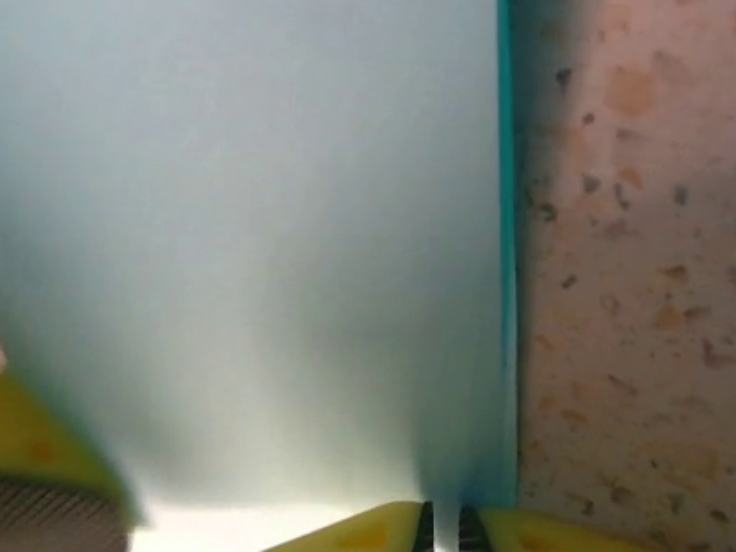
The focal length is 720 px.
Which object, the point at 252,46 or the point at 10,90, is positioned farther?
the point at 10,90

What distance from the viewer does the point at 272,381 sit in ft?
0.315

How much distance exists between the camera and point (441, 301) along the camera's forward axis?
3.05 inches

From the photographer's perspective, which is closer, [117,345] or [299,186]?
[299,186]

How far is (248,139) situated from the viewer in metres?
0.081

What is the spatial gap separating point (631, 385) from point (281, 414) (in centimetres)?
4.9

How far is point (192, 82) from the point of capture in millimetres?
81

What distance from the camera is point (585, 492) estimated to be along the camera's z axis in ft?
0.252

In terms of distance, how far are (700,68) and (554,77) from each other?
13mm

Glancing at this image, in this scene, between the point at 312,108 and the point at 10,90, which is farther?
the point at 10,90

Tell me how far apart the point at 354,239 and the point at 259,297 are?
17mm

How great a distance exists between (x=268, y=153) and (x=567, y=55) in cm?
3.5

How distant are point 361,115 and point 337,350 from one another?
1.17 inches

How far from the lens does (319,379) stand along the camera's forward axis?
0.092 m

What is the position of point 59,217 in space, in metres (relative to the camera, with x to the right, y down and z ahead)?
(-0.042, -0.008, 0.103)

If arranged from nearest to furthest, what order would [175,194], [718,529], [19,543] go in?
[718,529] → [175,194] → [19,543]

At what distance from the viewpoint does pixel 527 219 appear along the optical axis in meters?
0.068

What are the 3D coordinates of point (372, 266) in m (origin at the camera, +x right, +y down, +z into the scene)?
(0.001, -0.001, 0.080)

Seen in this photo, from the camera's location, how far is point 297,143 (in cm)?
7.8

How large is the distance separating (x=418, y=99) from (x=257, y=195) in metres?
0.024

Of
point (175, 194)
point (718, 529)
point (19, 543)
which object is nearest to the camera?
point (718, 529)

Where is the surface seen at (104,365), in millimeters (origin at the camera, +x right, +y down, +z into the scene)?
(-39, 13, 112)

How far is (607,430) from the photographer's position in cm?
7.2
